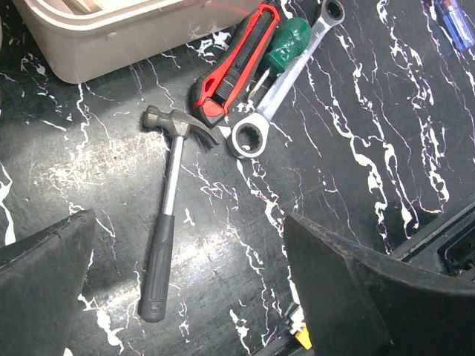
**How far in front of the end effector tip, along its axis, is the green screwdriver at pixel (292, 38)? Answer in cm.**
21cm.

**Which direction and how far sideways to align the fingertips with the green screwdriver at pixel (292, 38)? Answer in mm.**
95mm to the right.

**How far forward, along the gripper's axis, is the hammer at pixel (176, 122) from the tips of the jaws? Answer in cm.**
12cm.

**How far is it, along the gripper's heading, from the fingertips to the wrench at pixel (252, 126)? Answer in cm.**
14cm.

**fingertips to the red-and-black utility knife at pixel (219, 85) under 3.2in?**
No.

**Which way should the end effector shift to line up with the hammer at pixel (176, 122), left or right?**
Left.

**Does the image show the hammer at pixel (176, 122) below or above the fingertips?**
Above.

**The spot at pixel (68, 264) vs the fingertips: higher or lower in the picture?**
Lower.

